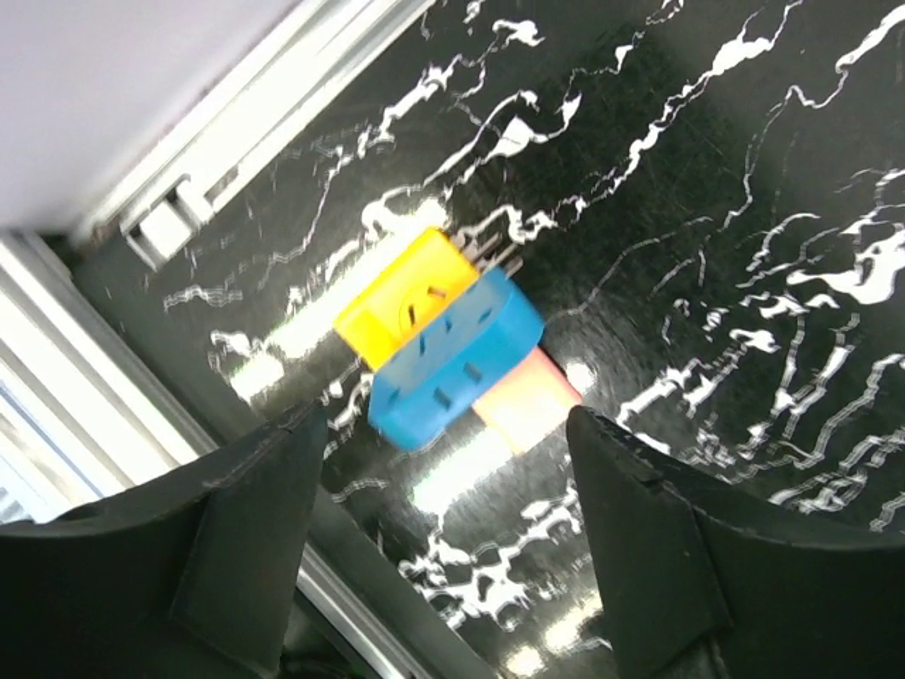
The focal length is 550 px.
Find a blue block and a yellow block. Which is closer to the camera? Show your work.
Blue block: pixel (485, 333), depth ≈ 16.6 cm
Yellow block: pixel (431, 272), depth ≈ 22.0 cm
Compare the depths: 16.6 < 22.0
Closer to the camera: blue block
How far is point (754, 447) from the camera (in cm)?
28.5
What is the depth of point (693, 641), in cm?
7.6
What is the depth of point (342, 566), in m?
0.315
